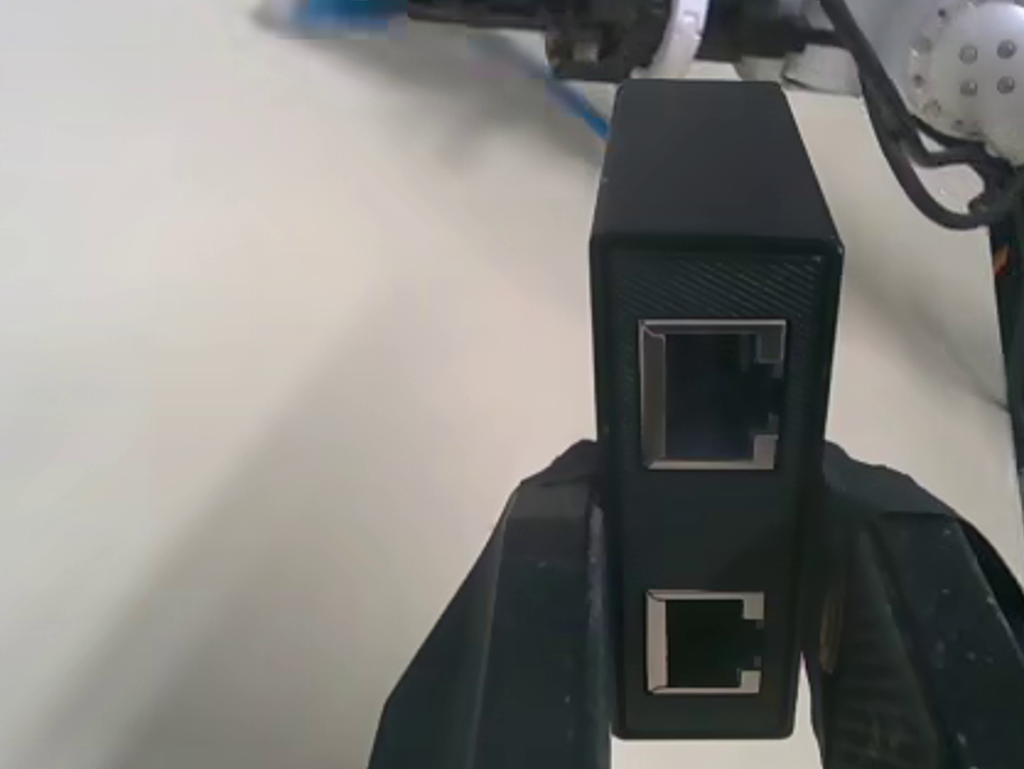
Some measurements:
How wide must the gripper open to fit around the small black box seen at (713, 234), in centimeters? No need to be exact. I'd say 2 cm.
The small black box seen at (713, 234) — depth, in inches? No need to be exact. 3 in from the camera.
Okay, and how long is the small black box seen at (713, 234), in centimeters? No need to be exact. That's around 7 cm.
